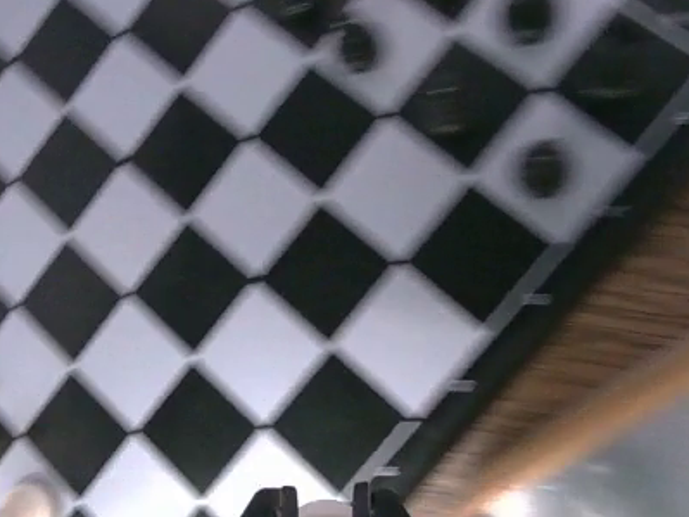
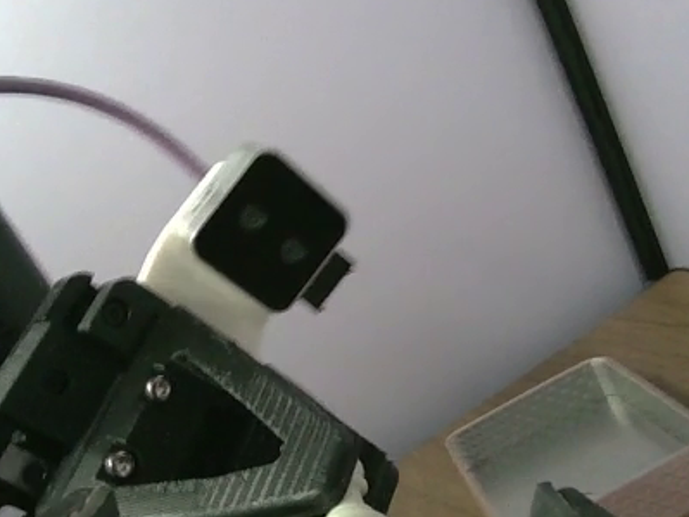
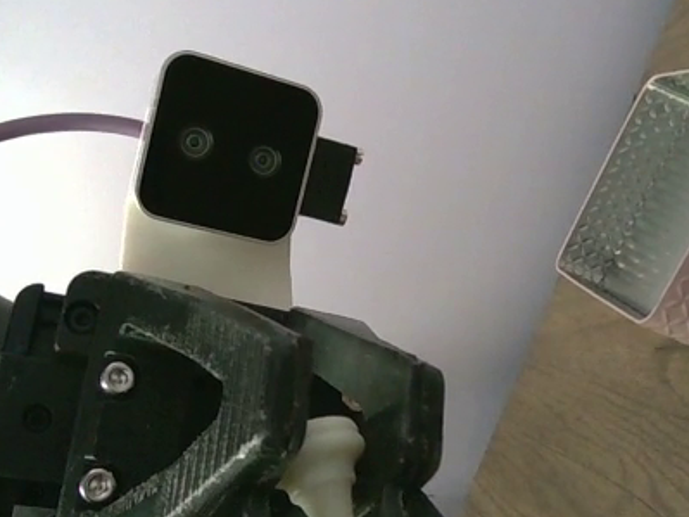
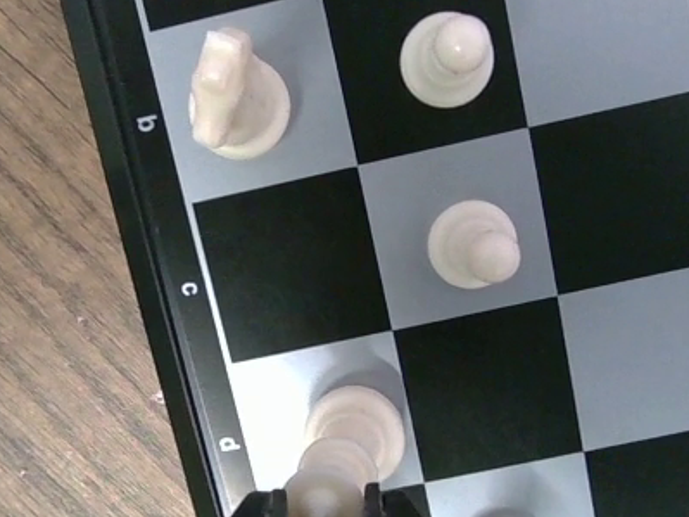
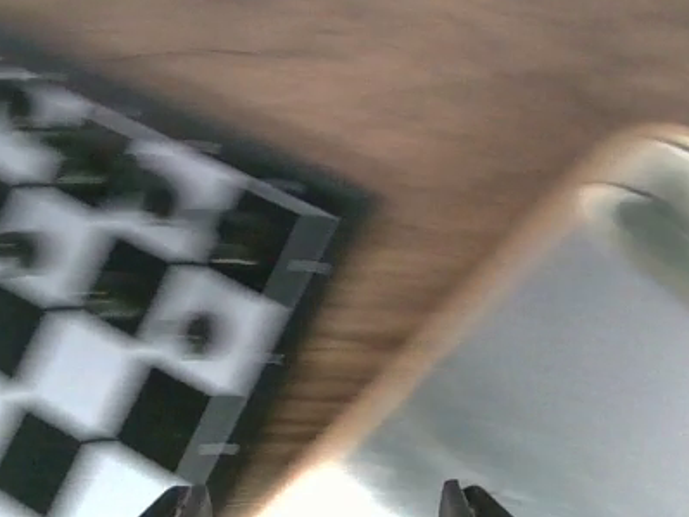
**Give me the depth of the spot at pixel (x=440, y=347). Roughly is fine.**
22cm

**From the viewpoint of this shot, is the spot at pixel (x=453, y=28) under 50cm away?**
yes

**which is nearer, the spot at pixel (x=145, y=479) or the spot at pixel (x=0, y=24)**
the spot at pixel (x=145, y=479)

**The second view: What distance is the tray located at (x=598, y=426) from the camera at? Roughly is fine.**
65cm

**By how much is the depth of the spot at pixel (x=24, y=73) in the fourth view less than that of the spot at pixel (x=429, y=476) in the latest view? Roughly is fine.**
7cm

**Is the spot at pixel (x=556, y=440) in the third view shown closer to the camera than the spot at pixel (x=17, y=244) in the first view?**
no

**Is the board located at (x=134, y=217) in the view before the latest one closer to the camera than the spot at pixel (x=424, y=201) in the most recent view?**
yes

